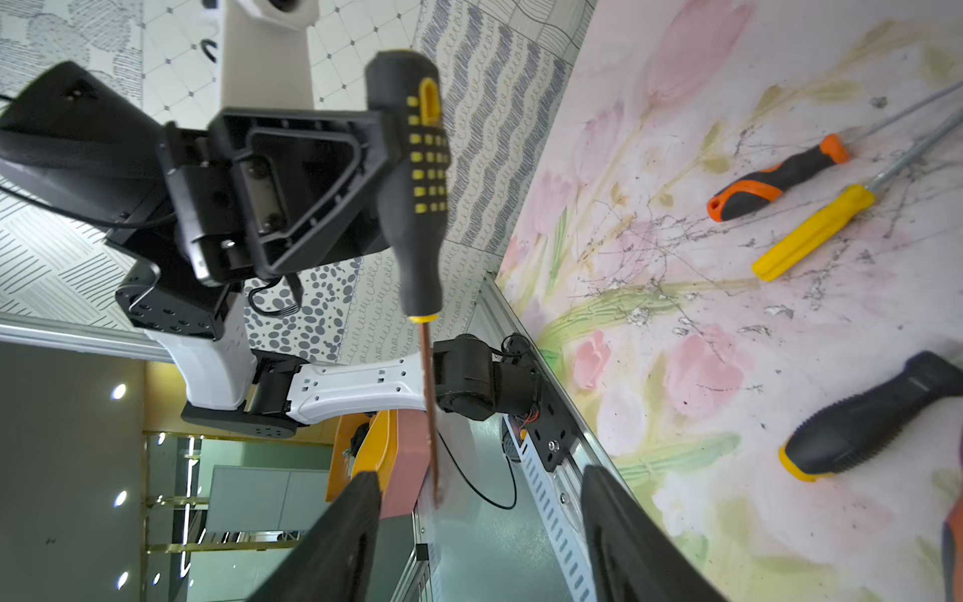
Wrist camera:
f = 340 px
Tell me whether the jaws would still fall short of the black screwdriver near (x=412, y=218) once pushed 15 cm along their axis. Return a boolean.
False

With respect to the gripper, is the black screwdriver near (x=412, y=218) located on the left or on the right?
left

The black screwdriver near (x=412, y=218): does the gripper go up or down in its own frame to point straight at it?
Up

